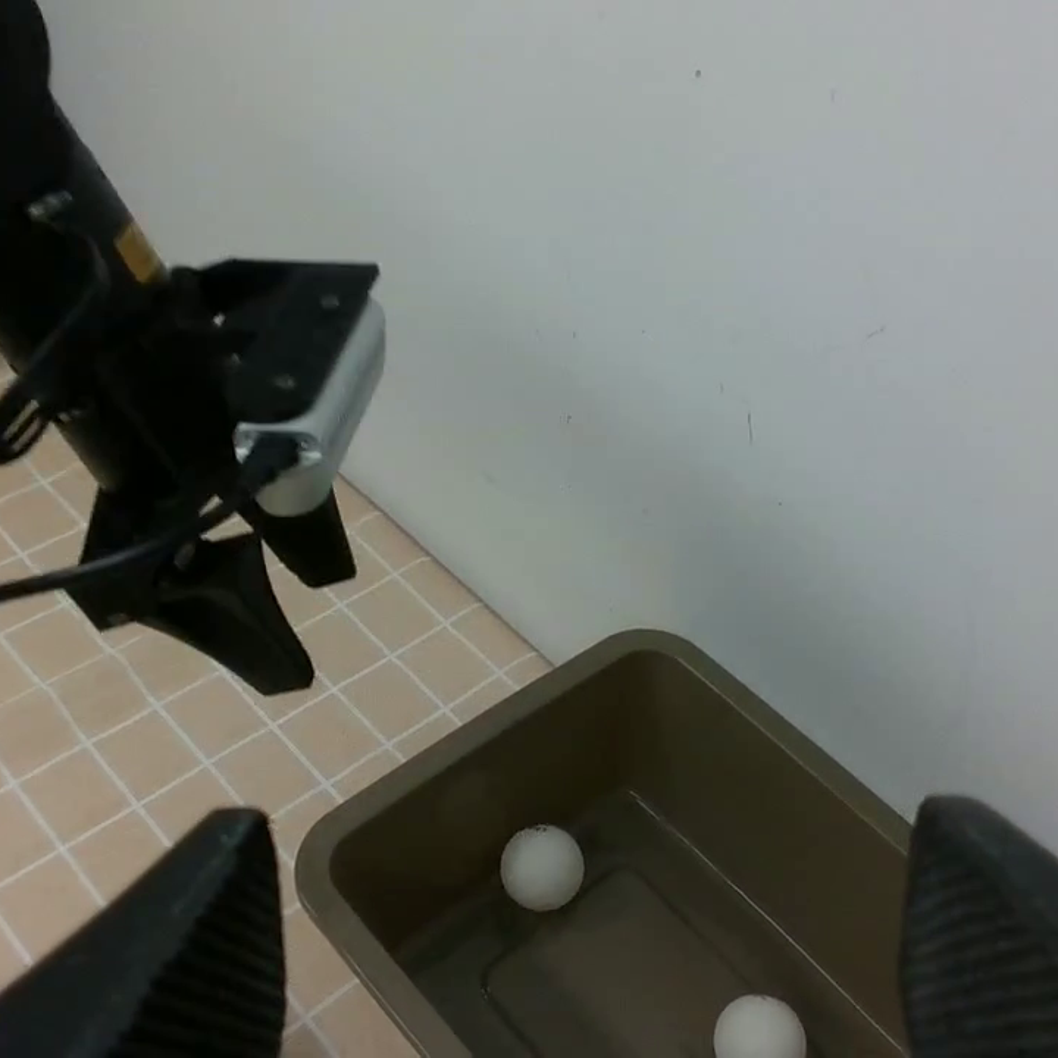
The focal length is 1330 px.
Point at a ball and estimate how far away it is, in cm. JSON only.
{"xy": [541, 864], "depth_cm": 63.1}
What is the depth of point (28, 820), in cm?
65.2
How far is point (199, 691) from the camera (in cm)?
71.9
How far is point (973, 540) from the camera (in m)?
0.50
